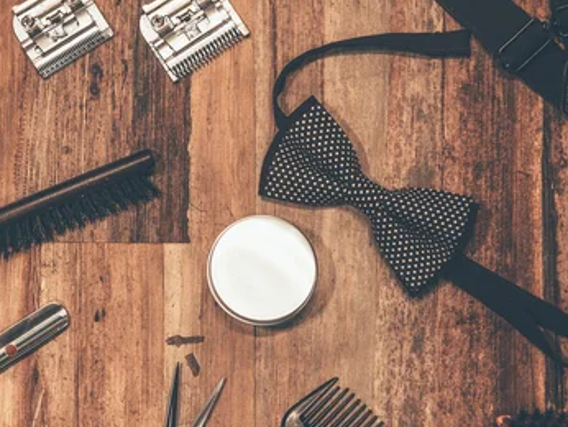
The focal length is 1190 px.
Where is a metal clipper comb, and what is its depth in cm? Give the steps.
Location: (191, 25)
Endpoints: (153, 50), (229, 2)
Size in pixels = √((229 − 153)² + (50 − 2)²) = 90 px
True size ≈ 5.0 cm
Depth = focal length × true size / size in pixels = 1190 × 5.0 / 90 = 66.1 cm
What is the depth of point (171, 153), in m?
0.673
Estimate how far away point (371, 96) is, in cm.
67.4
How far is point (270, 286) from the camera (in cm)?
65.4
